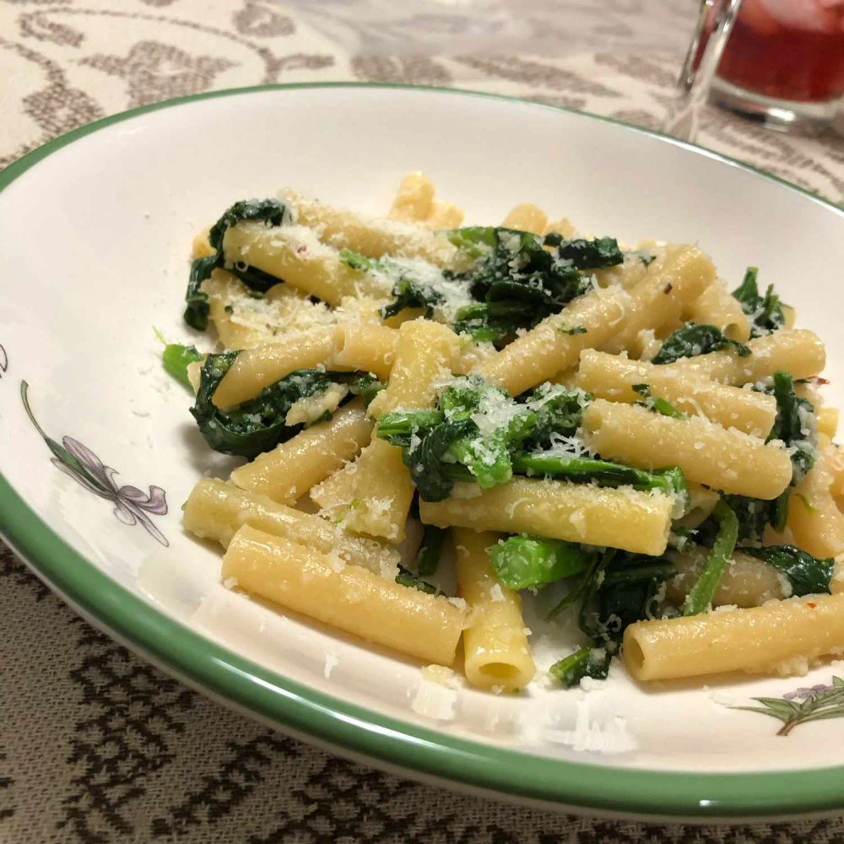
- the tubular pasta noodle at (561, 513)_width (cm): 1.1
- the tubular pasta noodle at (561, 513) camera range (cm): 25.8
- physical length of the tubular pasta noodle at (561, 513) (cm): 5.0
